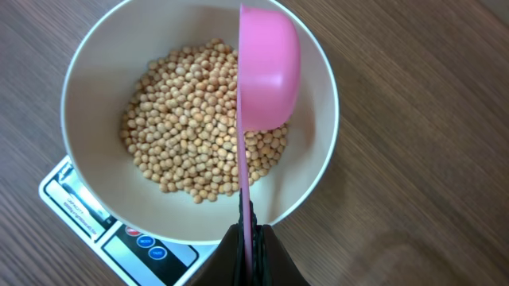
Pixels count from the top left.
[request] In the image from the wrist camera, what shift lines the gripper up on the white bowl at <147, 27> (centimeters)?
[reply] left 7.6, up 7.0
[request] What side-to-side motion aligns the claw with the white kitchen scale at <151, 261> (centimeters)?
[reply] left 8.6
[request] How far is the pink scoop at <269, 46> from the end of the gripper fingers (centimeters)? Just the number.
[reply] 7.5
